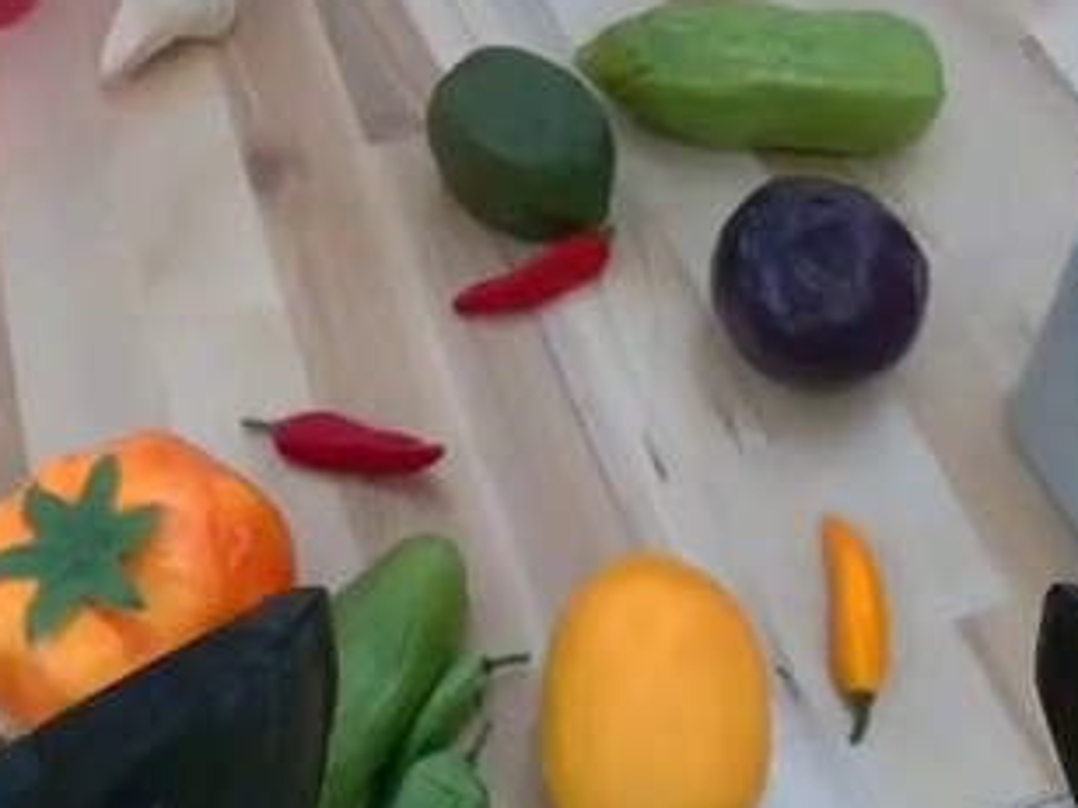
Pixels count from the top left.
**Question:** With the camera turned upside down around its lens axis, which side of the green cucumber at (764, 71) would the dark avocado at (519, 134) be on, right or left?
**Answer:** right

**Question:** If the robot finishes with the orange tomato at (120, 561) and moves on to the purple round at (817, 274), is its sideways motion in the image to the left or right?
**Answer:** right

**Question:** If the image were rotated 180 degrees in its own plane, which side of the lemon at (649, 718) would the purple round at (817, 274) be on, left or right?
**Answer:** left

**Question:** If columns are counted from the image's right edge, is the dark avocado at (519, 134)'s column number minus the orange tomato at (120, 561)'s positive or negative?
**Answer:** negative

